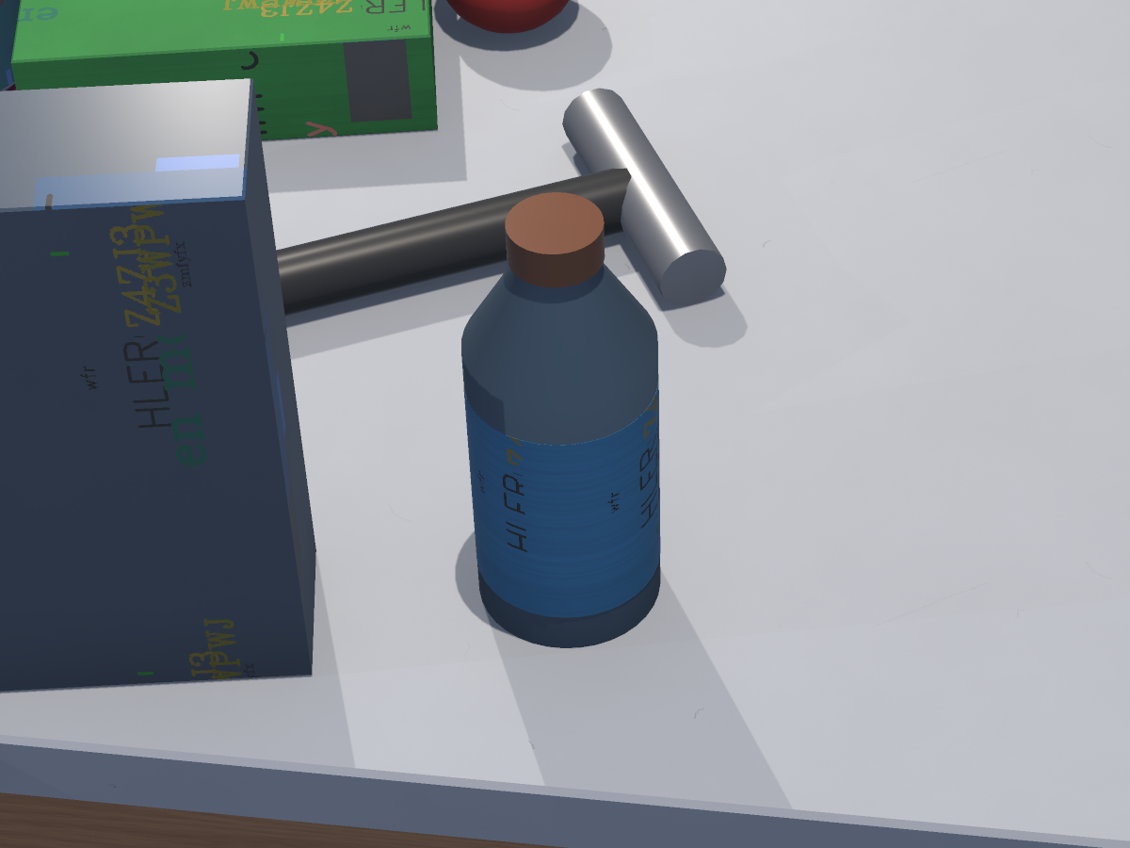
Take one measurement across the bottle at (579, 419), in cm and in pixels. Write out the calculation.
Physical span ≈ 6.1 cm
Endpoints: (466, 422), (658, 418)
Span in pixels = sqrt((658 - 466)^2 + (422 - 418)^2) = 192 px
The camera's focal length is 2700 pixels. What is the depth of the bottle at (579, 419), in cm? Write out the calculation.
Depth = focal length * physical span / span in pixels = 2700 * 6.1 / 192 = 85.8 cm
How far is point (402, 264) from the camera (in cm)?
102.1
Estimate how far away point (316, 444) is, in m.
0.976
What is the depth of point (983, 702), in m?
0.876
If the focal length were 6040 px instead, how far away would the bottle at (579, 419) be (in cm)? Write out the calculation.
Depth = focal length * physical span / span in pixels = 6040 * 6.1 / 192 = 191.9 cm
